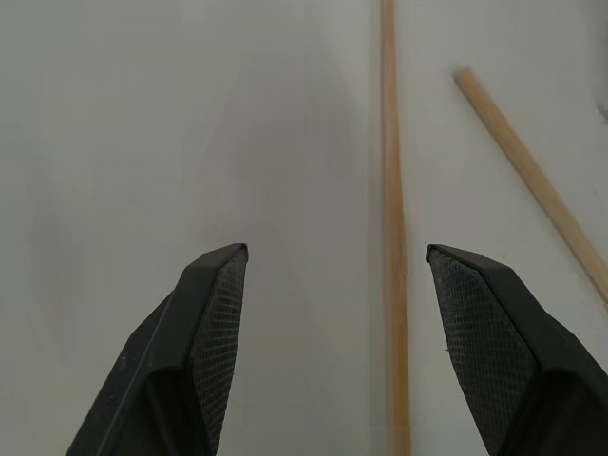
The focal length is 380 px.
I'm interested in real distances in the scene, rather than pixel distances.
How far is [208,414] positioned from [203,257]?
0.033 meters

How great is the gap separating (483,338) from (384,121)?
124 millimetres

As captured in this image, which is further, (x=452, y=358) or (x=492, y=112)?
(x=492, y=112)

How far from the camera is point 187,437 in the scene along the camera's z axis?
63mm

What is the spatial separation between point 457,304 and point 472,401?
21 millimetres

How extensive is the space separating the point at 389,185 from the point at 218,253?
0.100 m

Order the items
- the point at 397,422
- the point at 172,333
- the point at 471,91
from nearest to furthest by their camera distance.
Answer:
the point at 172,333, the point at 397,422, the point at 471,91

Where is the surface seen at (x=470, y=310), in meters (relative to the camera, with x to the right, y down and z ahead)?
(0.035, 0.017, 0.079)

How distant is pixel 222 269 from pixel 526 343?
0.057 metres

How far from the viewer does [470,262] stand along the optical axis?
0.082 meters

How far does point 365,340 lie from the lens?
14.2cm

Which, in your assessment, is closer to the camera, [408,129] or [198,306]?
[198,306]

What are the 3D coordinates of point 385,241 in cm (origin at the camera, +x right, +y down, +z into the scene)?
(3.4, 0.5, 15.8)

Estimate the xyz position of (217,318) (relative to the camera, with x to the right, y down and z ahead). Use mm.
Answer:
(-17, 17, 72)

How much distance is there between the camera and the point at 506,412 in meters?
0.065

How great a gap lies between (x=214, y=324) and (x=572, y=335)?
6.3cm

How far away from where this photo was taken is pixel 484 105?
17.8 centimetres

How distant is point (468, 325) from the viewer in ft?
0.259

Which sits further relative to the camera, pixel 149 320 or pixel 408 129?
pixel 408 129

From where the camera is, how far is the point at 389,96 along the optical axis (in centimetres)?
17.8

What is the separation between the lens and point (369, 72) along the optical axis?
0.590ft

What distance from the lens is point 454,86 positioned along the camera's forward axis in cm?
18.5

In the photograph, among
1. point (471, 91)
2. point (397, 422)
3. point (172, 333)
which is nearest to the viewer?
point (172, 333)
